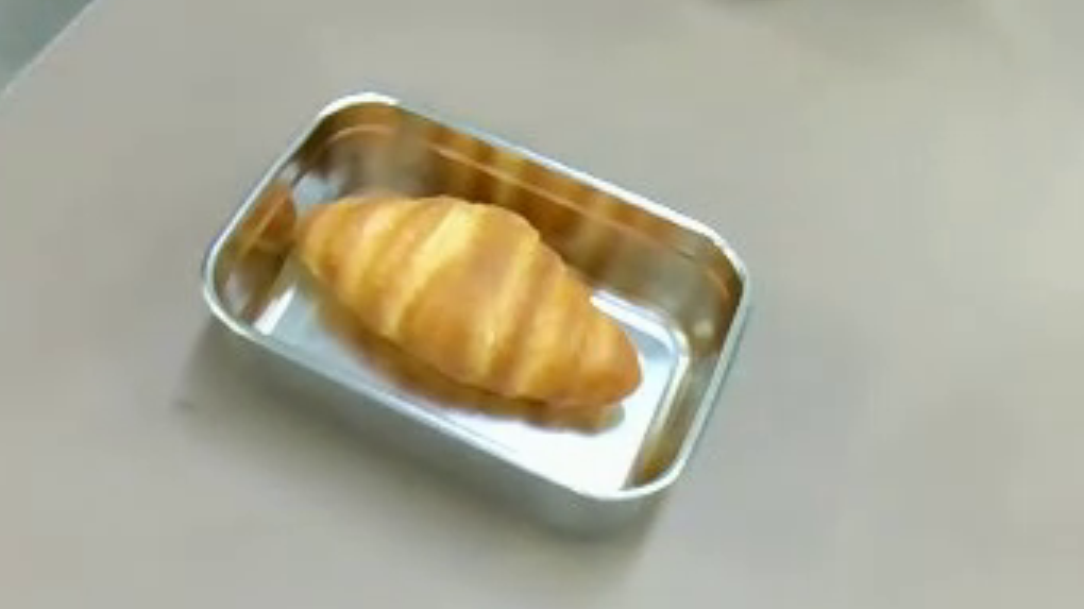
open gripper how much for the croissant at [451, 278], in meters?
0.069 meters
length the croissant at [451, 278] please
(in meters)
0.135 meters
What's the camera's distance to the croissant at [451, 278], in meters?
0.428 meters
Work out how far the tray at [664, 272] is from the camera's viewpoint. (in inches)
17.8 inches
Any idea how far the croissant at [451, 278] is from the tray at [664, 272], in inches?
3.5 inches
